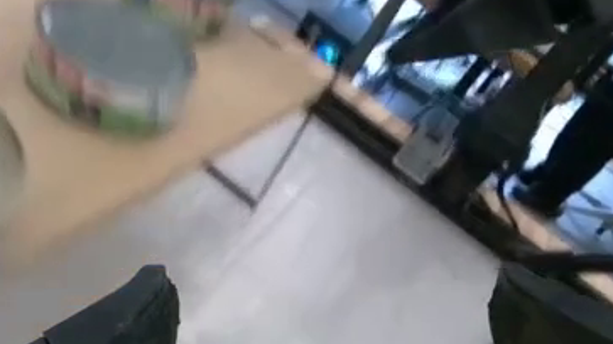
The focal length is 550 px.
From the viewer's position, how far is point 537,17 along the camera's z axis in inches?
12.15

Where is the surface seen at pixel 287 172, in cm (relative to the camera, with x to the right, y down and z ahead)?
(-2.1, 0.1, 62.0)

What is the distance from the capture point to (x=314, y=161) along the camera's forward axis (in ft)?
2.189

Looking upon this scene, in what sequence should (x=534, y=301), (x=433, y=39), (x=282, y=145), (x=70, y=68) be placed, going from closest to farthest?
(x=534, y=301) → (x=70, y=68) → (x=433, y=39) → (x=282, y=145)

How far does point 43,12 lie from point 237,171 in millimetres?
319

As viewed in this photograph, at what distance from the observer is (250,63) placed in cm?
42.3

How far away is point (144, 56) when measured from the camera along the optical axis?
0.952 feet

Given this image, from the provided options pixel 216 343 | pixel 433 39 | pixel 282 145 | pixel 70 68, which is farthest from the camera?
pixel 282 145

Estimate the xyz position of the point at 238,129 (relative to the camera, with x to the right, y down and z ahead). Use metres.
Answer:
(-0.043, -0.027, 0.348)

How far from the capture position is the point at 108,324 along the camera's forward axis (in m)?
0.077

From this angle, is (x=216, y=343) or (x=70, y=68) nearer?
(x=70, y=68)

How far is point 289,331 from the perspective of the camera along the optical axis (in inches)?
17.51

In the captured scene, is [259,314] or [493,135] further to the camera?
[493,135]

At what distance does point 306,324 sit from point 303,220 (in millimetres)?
133

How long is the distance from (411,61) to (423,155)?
43.7 centimetres

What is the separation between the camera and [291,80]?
0.437 metres

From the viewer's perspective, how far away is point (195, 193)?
0.516m

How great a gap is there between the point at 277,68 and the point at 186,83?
150mm

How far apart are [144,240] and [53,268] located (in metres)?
0.080

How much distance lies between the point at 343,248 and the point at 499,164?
0.246 metres

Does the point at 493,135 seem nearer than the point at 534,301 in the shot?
No

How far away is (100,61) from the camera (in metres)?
0.269

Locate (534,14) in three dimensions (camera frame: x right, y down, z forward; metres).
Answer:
(0.125, -0.086, 0.309)
